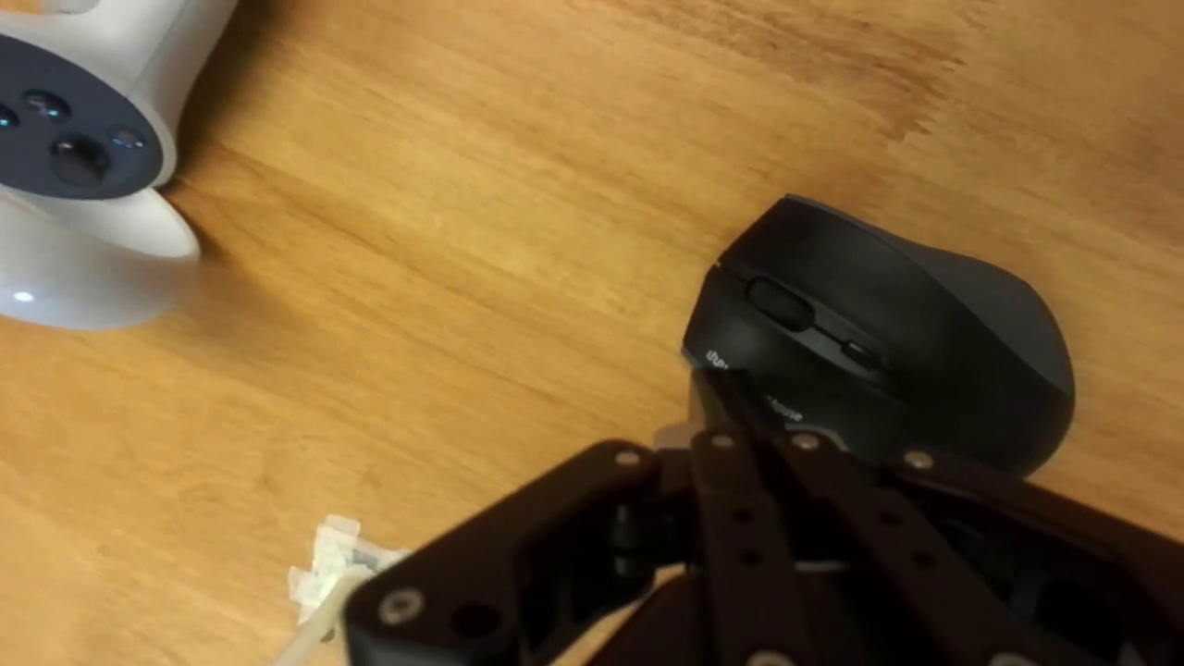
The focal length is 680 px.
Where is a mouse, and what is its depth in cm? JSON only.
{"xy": [906, 325], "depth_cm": 16.2}
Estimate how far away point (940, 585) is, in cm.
8.2
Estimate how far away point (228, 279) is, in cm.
22.5
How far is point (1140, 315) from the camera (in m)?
0.186
